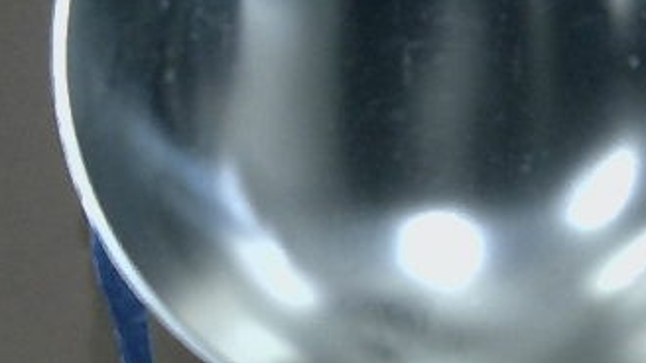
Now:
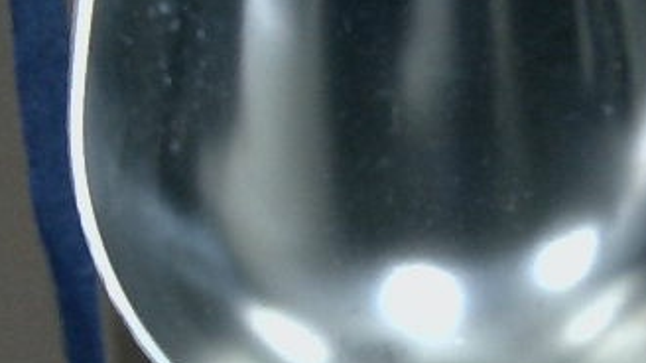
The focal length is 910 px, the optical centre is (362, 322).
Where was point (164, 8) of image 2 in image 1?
moved
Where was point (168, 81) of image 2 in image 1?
moved
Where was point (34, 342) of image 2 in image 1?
out of view
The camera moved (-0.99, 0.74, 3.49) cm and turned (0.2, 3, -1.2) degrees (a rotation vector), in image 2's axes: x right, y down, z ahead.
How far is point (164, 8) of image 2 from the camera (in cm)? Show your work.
In image 1: it moved, so can't triangulate
Depth ≈ 13.6 cm
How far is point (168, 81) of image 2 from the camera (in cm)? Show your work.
In image 1: it moved, so can't triangulate
Depth ≈ 13.7 cm
